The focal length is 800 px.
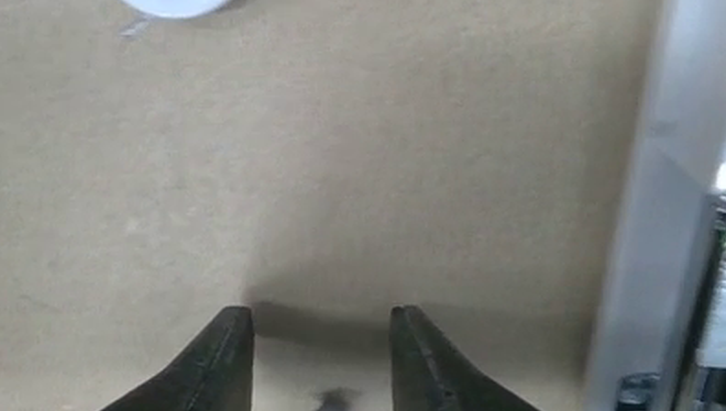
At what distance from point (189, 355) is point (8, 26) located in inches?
2.61

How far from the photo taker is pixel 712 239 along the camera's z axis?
0.383 ft

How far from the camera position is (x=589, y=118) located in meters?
0.137

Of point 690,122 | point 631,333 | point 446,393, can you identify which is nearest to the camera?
point 446,393

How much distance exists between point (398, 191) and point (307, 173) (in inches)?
0.66

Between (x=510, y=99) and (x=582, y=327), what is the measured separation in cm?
4.7

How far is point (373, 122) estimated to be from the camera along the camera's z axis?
13.8cm

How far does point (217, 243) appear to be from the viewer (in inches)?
5.83

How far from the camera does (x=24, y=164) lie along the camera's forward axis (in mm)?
144

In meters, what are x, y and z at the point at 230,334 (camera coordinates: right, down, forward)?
(-0.021, 0.020, 0.122)

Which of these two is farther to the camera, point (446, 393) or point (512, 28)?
point (512, 28)

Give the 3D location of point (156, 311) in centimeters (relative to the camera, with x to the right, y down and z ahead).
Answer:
(-4.1, 2.1, 15.4)

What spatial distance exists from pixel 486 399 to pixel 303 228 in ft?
0.195

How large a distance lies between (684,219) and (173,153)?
0.285ft

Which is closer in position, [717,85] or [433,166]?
[717,85]

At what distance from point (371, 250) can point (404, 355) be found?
0.030 metres

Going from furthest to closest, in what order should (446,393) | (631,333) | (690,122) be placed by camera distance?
(631,333) > (690,122) > (446,393)

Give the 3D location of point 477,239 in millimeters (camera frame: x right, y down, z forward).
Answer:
(21, 6, 146)

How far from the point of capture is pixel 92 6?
0.133 m

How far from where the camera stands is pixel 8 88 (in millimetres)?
139

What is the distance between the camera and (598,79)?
0.441ft

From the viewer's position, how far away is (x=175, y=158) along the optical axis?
0.142 meters

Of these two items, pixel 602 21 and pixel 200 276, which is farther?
pixel 200 276
